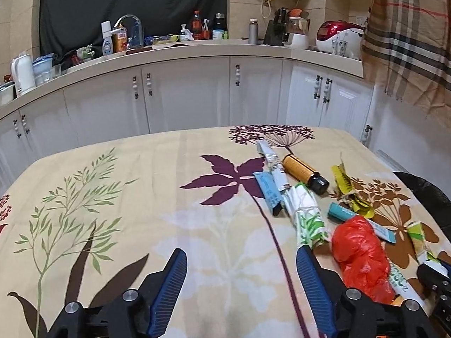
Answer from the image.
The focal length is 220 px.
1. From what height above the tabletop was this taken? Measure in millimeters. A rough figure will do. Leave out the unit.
162
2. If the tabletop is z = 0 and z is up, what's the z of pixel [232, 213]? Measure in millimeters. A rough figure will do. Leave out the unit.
0
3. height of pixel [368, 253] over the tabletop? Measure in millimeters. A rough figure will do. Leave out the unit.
39
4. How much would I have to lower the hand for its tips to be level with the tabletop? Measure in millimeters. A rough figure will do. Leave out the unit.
50
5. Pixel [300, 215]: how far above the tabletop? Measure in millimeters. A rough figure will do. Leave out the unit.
22
